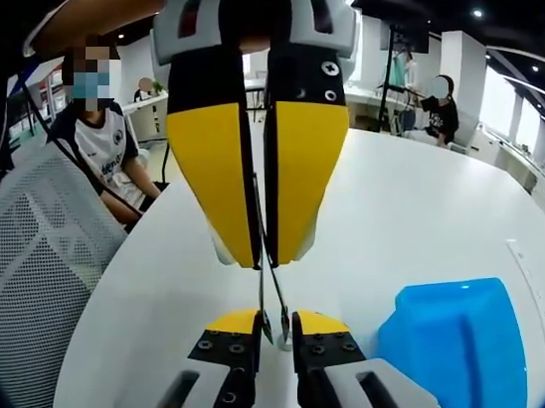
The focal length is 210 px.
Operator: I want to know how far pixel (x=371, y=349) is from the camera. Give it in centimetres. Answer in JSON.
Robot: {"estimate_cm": 11.4}
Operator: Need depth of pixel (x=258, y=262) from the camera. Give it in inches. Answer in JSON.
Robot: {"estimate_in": 2.5}
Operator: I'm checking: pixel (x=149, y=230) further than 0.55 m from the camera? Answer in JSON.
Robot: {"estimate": false}
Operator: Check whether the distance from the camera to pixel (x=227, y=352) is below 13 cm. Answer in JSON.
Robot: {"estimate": true}
